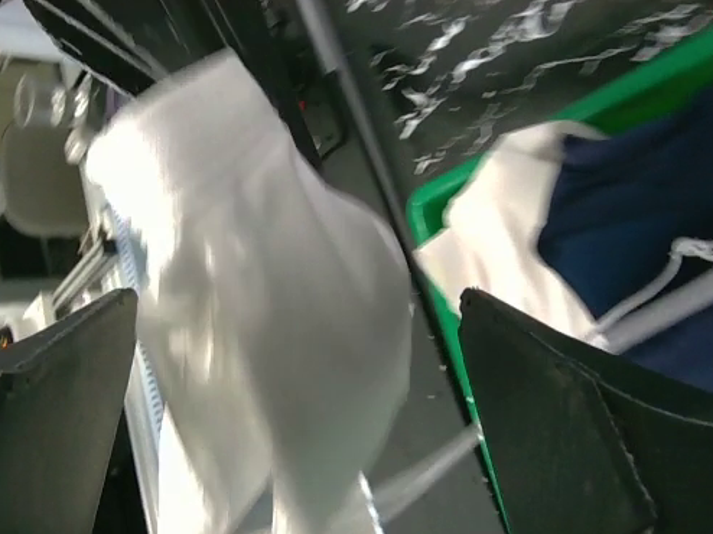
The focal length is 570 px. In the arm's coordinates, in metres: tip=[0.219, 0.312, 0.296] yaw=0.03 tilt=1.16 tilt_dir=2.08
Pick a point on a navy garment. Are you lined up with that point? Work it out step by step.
Navy garment: at (657, 184)
Going straight down, the gripper lands at: (586, 278)
Gap right in the image: about 0.033 m
Gap up in the image: about 0.045 m
Image right, in the arm's axes = (cos(yaw), sin(yaw)) = (cos(0.03), sin(0.03)) = (1.000, 0.030)
Image up, in the arm's axes = (-sin(yaw), cos(yaw)) = (-0.030, 1.000)
Move = gap right * image right + gap up * image up = 0.033 * (1.000, 0.030) + 0.045 * (-0.030, 1.000) = (0.032, 0.046) m
Target = tip + move = (0.219, 0.312) + (0.032, 0.046) = (0.251, 0.358) m
Distance to move = sqrt(0.032^2 + 0.046^2) = 0.056 m
Lined up (within 0.02 m)? 0.056 >= 0.02, so no
